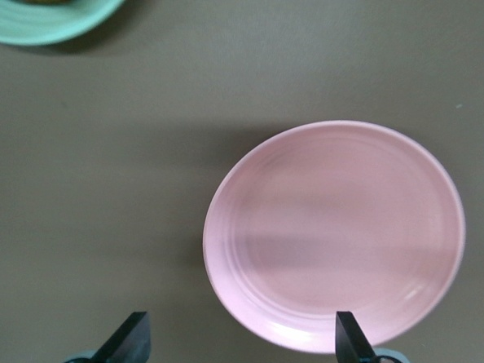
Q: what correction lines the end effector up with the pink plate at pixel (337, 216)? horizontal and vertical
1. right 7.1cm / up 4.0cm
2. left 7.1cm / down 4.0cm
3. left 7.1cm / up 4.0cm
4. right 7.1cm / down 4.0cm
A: 1.
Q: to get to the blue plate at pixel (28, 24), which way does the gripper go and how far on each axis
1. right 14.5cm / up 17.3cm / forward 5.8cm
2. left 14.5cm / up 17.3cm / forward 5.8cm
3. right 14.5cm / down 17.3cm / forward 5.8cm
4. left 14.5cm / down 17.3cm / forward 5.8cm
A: 2.
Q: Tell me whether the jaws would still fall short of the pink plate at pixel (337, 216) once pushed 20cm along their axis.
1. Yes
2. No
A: 2.
